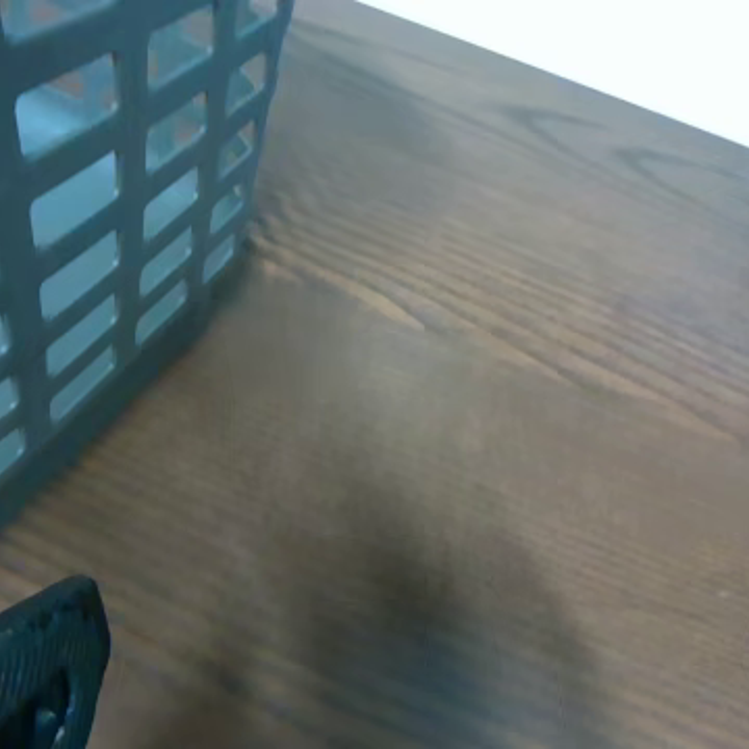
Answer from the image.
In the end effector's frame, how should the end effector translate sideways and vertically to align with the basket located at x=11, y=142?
7.4cm left / 5.7cm up.
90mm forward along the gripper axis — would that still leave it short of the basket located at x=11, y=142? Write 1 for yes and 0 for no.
0
